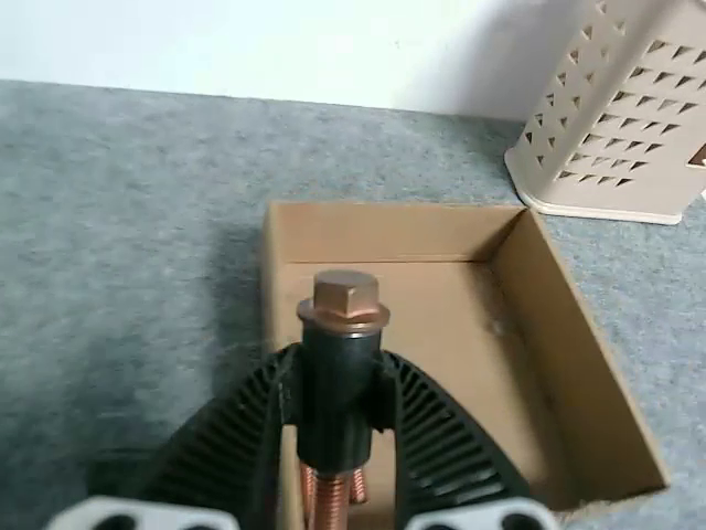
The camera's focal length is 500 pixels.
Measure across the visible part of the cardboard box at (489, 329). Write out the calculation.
True size ≈ 19.2 cm
Edges: (271, 205), (640, 416)
Apparent size = √((640 - 271)² + (416 - 205)²) = 425 px
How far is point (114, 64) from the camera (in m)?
0.33
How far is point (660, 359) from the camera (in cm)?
31.2
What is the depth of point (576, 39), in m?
0.34
